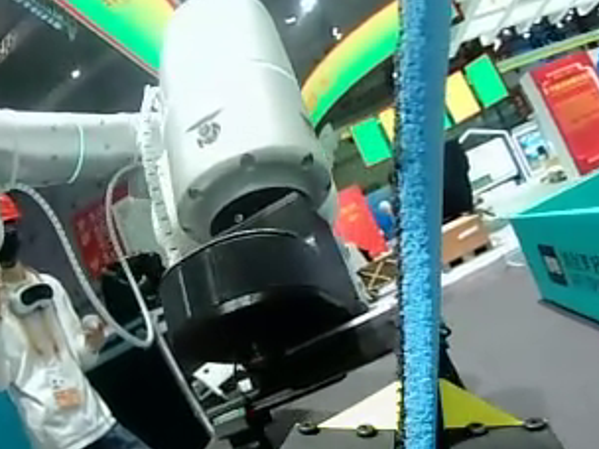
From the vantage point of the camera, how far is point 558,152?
6.293 metres

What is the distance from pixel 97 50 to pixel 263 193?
23.764 ft

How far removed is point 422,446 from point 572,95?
791.0 cm

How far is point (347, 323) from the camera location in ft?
0.620

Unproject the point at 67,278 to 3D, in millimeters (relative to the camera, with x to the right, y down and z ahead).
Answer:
(-3106, 656, 4863)

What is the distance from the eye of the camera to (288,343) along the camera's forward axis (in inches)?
7.44

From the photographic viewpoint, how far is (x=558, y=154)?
629.7cm

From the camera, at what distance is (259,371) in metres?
0.207

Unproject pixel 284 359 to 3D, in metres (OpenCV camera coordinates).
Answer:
(-0.010, 0.066, 0.199)

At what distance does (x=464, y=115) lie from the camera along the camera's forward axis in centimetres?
719.9

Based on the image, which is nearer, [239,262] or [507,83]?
[239,262]

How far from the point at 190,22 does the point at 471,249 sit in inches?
218.59

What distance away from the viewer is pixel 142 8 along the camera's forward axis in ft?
17.933

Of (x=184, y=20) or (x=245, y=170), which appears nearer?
(x=245, y=170)

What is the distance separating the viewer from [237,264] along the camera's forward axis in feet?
0.485

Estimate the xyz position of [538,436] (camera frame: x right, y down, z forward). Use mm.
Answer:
(47, 45, 68)

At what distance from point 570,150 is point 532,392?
7.399 m

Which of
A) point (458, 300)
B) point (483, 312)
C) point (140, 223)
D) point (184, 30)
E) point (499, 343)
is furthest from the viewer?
point (140, 223)

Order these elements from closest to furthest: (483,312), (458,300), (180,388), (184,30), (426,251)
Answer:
1. (426,251)
2. (184,30)
3. (483,312)
4. (458,300)
5. (180,388)

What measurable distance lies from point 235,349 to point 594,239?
33.8 cm

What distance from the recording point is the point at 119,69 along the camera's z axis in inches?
256.68

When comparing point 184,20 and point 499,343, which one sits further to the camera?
point 499,343

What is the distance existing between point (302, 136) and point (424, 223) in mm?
172
